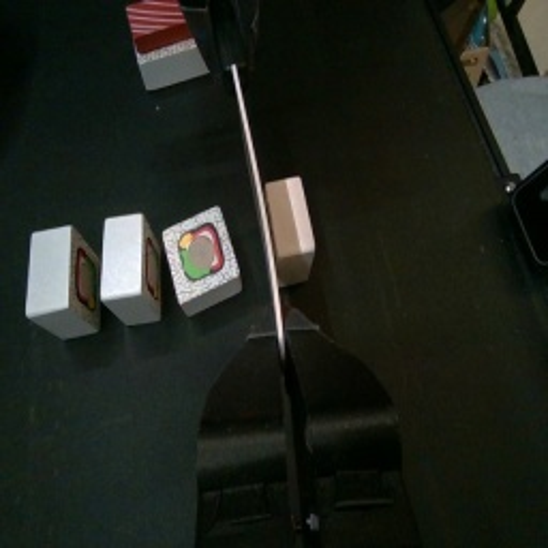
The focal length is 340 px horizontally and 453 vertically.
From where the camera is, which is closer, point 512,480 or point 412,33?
point 512,480

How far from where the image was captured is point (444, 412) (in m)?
0.194

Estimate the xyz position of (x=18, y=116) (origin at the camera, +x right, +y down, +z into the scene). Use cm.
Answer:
(-18.1, -8.5, 23.4)

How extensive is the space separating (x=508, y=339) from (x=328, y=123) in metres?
0.159

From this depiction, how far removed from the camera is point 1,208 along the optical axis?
0.216 metres

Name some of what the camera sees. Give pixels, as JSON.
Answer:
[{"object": "sushi block", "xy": [198, 257]}, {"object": "pale block", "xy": [290, 232]}]

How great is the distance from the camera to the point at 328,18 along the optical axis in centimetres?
26.9

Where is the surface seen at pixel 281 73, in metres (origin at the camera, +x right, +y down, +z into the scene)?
(0.005, -0.114, 0.251)

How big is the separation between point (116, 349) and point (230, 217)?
91 mm

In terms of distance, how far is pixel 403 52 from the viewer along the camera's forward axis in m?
0.263

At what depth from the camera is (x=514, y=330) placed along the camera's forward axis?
20.9 centimetres

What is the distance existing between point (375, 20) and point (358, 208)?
0.436 feet

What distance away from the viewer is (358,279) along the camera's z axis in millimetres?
212

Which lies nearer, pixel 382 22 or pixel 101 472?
pixel 101 472

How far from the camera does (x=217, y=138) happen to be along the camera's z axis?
0.768 ft

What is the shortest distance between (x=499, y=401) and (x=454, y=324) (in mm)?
41

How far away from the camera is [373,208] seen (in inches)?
8.90
